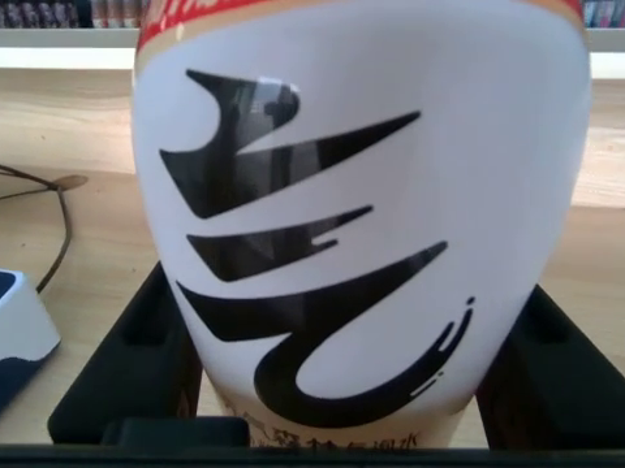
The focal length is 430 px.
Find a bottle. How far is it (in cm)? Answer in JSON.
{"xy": [360, 222], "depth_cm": 5.8}
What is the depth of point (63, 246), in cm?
41.9
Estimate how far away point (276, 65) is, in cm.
5.1
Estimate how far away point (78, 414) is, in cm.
6.7
